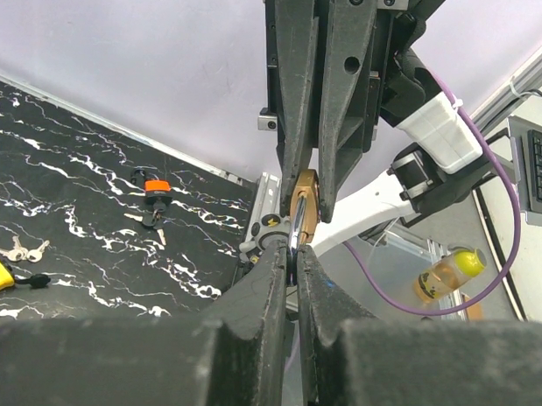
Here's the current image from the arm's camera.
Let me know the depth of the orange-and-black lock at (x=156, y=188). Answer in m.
0.718 m
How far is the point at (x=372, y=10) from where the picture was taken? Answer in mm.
184 mm
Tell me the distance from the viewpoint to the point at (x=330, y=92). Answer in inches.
7.5 in
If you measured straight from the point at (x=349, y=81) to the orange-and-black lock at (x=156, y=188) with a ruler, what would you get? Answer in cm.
58.6 cm
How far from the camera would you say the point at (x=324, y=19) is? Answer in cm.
19.6 cm
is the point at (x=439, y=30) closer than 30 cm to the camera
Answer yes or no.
No
